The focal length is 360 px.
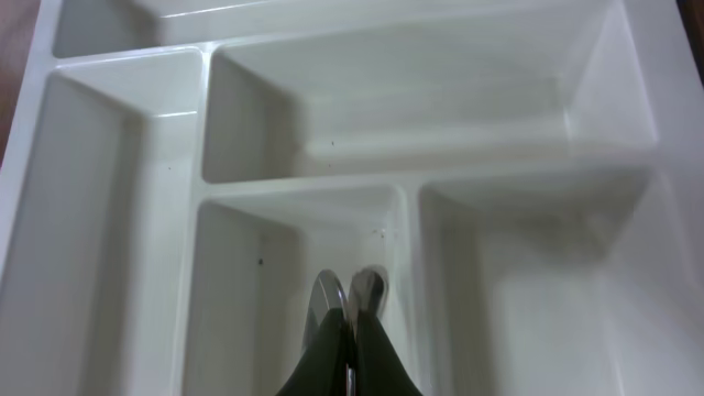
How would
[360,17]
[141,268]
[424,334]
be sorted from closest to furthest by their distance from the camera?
1. [424,334]
2. [141,268]
3. [360,17]

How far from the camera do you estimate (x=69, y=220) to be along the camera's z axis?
20.6cm

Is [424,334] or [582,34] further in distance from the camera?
[582,34]

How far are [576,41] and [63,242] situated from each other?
0.300 m

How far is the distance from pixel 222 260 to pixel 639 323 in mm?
190

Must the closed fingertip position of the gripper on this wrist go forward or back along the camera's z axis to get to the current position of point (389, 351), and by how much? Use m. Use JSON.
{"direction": "back", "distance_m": 0.025}

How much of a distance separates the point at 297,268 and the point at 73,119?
0.163m

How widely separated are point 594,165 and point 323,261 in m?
0.136

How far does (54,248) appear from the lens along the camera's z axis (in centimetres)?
19.6

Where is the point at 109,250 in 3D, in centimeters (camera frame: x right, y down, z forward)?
(-15.0, 3.3, 22.1)

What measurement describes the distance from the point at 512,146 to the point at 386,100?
0.079 meters

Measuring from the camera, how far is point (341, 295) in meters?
0.191

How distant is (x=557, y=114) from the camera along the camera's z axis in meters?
0.204

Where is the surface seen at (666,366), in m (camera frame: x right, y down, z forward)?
(0.123, 0.066, 0.137)

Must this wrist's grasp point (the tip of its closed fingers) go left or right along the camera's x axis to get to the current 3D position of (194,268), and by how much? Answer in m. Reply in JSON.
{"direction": "left", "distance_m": 0.071}

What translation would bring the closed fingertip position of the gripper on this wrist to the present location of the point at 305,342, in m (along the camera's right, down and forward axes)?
(-0.023, 0.042, 0.092)

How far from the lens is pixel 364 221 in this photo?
0.620 feet

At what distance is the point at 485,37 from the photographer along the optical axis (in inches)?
7.35

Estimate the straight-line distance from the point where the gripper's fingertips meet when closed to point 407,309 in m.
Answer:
0.060

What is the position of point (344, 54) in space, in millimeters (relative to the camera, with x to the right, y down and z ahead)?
(-2, -79, 198)

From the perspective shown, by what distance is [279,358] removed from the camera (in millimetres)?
188

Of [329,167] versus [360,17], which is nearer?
[329,167]

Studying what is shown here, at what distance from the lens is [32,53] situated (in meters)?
0.209

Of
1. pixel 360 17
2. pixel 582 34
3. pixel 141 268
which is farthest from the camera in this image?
pixel 360 17

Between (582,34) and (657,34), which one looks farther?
(582,34)

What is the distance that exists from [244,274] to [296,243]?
32 mm

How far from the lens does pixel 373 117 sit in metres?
0.224
